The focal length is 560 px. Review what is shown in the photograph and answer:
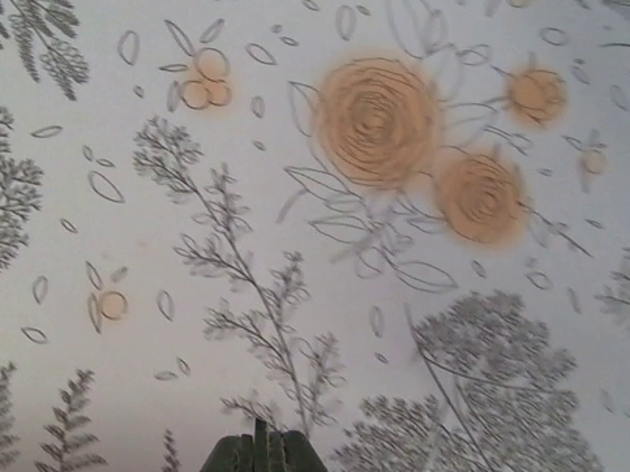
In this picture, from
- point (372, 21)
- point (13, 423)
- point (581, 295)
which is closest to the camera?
point (13, 423)

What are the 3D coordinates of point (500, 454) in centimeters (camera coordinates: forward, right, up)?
(18.2, 5.9, -7.0)

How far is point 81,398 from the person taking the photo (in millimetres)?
143

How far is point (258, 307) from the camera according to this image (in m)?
0.158

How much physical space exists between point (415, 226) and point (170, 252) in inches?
2.91

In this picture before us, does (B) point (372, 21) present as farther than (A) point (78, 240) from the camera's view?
Yes

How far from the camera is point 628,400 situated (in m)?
0.197

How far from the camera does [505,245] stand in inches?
7.23

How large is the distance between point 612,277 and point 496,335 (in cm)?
4.7

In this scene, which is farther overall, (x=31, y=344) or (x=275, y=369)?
(x=275, y=369)

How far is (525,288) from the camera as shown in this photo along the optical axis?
0.608 ft

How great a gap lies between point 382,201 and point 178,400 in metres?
0.083

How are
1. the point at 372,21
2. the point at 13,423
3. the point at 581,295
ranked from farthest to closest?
1. the point at 581,295
2. the point at 372,21
3. the point at 13,423

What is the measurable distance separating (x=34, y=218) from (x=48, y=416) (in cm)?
5.3

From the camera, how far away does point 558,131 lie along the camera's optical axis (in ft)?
0.624

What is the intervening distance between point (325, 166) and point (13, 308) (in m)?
0.095

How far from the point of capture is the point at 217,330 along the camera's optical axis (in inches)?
6.09

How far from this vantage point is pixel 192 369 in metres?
0.152

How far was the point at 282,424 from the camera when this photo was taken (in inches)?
6.29

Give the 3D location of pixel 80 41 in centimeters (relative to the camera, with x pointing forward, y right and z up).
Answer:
(14.6, -6.3, 5.2)

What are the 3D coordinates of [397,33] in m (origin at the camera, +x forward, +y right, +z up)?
(0.174, 0.024, 0.060)

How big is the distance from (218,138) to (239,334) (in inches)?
2.18

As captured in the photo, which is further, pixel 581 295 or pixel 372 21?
pixel 581 295
